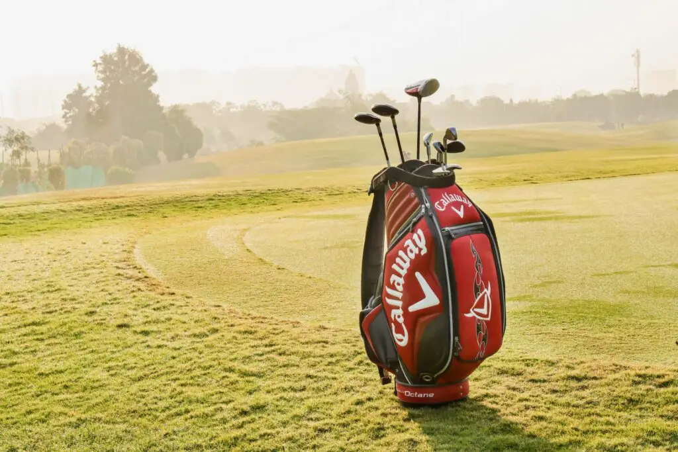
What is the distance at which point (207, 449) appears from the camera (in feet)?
12.8

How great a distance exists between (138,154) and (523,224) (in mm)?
71813

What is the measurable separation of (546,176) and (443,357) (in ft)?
82.5

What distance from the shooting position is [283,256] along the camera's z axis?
1009 centimetres

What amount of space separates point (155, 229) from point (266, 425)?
38.6 ft

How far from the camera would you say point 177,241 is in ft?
40.8

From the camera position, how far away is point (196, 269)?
947 cm

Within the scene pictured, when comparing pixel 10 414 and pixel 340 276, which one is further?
pixel 340 276

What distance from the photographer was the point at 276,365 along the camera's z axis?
17.1ft

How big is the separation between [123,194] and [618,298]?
71.7 feet

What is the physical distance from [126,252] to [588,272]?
6.62 m

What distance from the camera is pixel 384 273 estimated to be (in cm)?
402

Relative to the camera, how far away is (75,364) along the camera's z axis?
224 inches

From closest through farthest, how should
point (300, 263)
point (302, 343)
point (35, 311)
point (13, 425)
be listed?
point (13, 425)
point (302, 343)
point (35, 311)
point (300, 263)

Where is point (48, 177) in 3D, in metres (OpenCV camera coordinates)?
(-26.02, -4.39, 68.44)

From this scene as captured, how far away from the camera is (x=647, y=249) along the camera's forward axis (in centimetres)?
885

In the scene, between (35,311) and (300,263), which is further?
(300,263)

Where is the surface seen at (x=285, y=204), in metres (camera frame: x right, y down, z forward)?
(-1.60, -0.64, 22.94)

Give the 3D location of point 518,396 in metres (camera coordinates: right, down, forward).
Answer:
(1.00, 0.95, 4.26)

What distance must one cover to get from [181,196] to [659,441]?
2169 centimetres

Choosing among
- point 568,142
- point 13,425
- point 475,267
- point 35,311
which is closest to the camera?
point 475,267

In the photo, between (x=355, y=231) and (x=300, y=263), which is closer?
(x=300, y=263)

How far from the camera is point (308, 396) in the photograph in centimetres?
454
